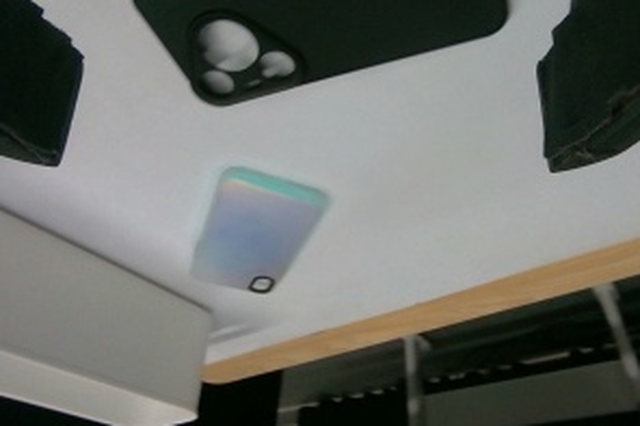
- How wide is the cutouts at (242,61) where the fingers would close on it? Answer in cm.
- 2.6 centimetres
